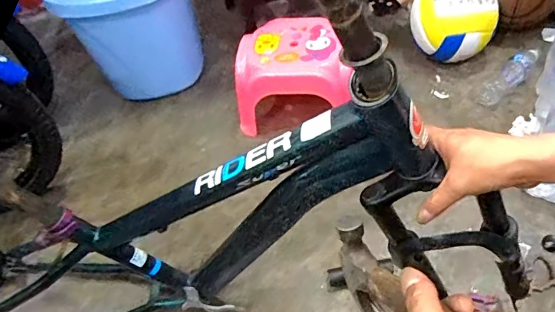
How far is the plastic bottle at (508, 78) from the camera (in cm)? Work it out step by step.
Edge pixels: (537, 49), (482, 105)
True size ≈ 19.1 cm
Apparent size = √((537 − 482)² + (105 − 49)²) = 78 px
Focal length ≈ 460 px
Distance = focal length × true size ÷ apparent size = 460 × 19.1 ÷ 78 = 112.6 cm
